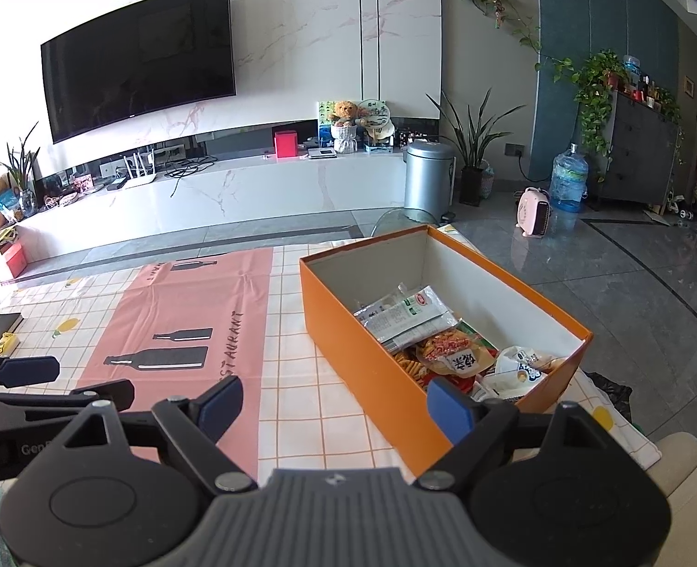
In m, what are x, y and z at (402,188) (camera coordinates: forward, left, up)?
(1.909, -0.307, 0.542)

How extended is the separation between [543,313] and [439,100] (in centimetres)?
193.8

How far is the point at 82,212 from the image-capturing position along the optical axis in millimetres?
1553

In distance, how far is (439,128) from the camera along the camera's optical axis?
1.987 m

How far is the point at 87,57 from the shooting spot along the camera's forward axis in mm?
1203

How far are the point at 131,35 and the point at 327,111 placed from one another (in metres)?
1.251

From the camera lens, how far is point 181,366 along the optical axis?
1.401ft

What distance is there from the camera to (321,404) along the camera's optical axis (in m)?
0.384

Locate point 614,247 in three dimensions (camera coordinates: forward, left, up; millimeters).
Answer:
(1650, -1626, 238)

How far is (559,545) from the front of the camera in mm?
34

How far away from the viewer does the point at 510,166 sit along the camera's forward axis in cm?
222.2

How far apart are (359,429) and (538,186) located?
2.578 m

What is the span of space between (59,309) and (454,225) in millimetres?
1750

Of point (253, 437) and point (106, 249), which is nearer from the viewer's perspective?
point (253, 437)

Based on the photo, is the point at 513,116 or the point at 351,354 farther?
the point at 513,116

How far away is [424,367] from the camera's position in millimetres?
367

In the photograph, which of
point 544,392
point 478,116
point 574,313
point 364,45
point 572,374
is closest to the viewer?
point 544,392

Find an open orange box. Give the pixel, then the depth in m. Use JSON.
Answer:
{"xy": [355, 344], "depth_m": 0.342}
